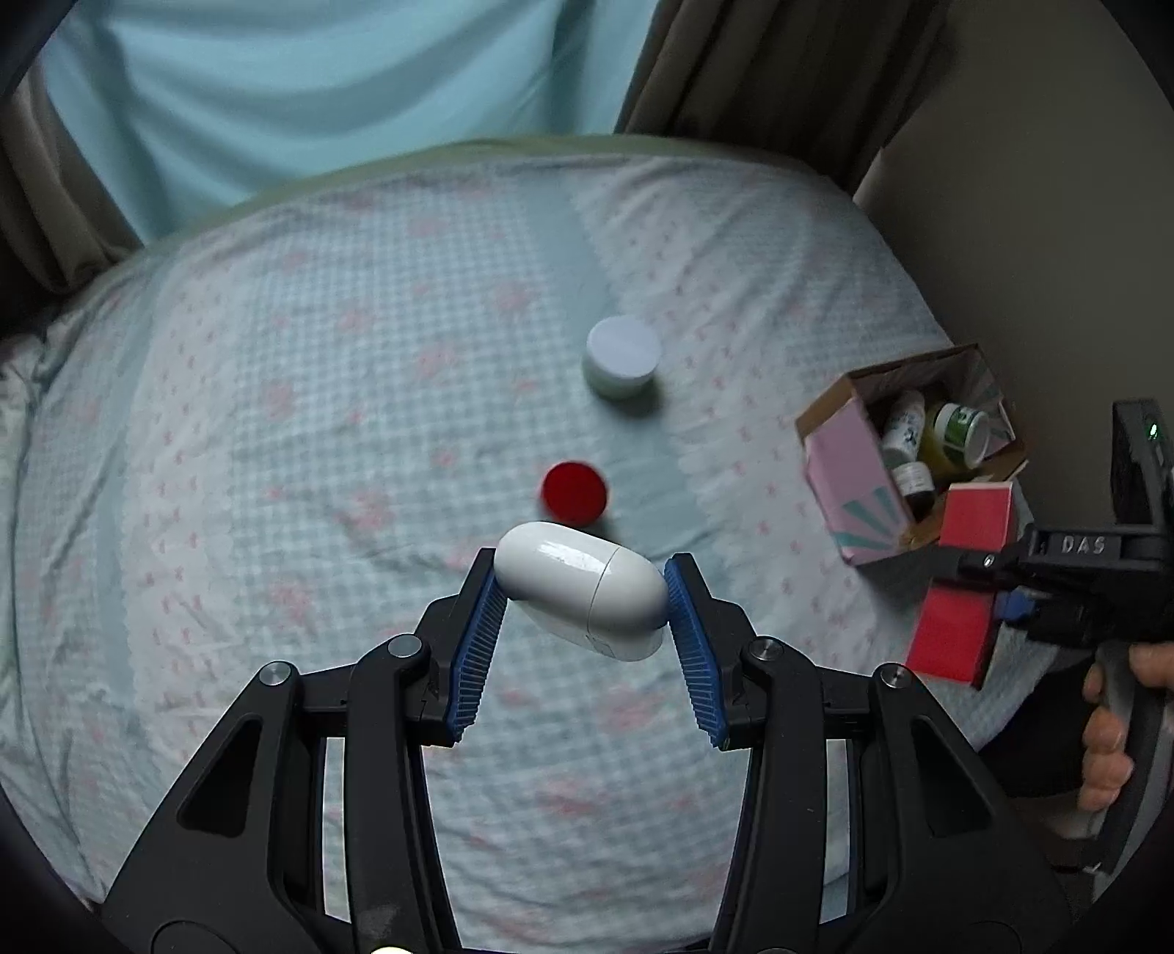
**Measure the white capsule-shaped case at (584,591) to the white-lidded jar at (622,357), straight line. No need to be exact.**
33 cm.

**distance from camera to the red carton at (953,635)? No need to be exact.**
16 cm.

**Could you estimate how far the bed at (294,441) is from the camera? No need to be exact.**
36 cm.

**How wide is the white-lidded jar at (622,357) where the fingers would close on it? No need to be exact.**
7 cm.

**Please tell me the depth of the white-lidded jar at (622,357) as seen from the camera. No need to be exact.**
40 cm.

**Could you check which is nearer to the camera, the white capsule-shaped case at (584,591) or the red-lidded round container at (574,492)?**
The white capsule-shaped case.

